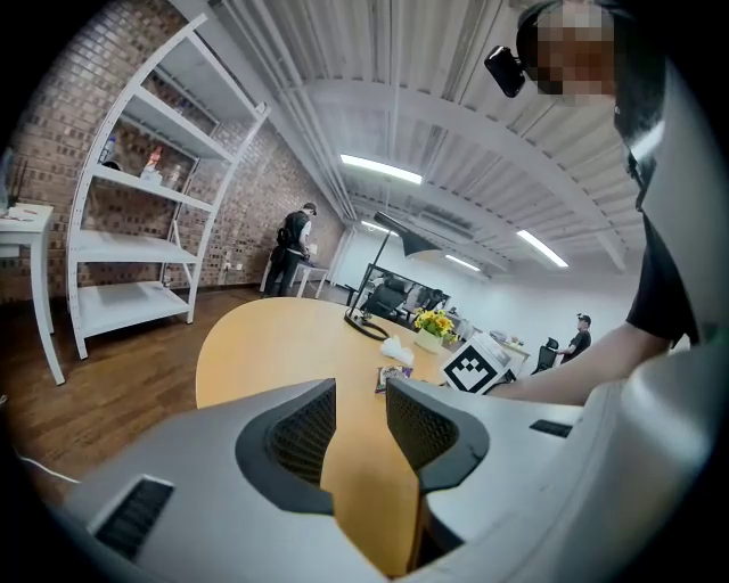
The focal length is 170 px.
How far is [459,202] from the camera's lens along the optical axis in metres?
2.647

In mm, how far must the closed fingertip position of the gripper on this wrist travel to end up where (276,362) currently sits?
270

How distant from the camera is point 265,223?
7.792 feet

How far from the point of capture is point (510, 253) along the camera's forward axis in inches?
141.71

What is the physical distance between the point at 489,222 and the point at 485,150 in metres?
1.466

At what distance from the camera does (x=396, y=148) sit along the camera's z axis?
215.4 cm

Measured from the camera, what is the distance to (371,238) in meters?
4.954

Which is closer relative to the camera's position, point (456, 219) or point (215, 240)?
point (215, 240)

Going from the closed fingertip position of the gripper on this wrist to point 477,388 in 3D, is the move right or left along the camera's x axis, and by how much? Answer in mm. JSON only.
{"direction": "right", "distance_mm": 131}

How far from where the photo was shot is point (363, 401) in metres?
0.289

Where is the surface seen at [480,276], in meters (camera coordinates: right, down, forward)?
(3.621, -0.428, 4.728)

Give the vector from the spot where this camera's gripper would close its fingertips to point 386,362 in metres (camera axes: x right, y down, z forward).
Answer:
(0.061, 0.159, 0.367)

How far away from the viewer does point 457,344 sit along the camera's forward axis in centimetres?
446.5

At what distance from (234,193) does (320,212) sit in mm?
2482

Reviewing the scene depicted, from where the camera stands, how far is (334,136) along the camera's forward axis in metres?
2.258

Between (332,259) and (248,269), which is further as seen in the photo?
(332,259)

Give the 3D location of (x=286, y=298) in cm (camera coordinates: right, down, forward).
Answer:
(-32.2, 3.8, 68.9)

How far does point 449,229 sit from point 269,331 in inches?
159.27

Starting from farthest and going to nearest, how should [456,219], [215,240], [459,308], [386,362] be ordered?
1. [459,308]
2. [456,219]
3. [215,240]
4. [386,362]

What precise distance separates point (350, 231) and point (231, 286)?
365.7cm

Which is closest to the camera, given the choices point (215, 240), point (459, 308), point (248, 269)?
point (215, 240)

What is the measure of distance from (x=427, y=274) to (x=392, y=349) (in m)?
4.969

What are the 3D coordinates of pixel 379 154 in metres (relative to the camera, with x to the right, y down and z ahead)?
(0.280, -2.258, 2.421)

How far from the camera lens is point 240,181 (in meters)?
1.610

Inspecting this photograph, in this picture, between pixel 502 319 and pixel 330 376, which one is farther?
pixel 502 319

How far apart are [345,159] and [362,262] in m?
3.163

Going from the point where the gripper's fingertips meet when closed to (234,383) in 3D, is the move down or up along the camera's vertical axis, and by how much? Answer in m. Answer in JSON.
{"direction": "down", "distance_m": 0.087}
